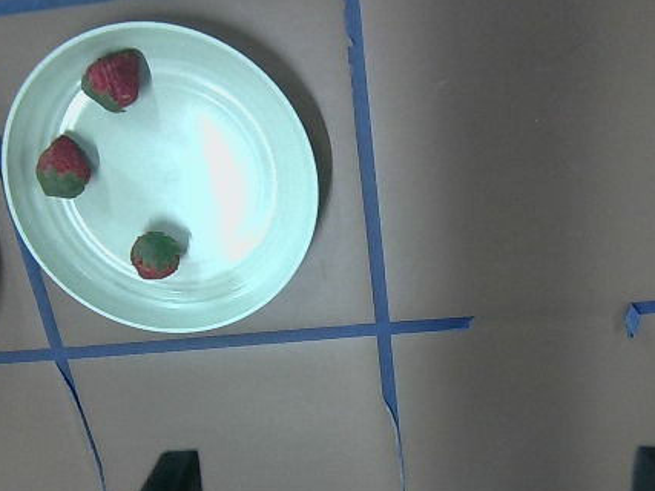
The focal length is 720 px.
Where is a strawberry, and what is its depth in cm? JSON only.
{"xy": [111, 80], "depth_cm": 41.2}
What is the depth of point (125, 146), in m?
0.453
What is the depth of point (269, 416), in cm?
53.3
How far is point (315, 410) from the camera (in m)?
0.529
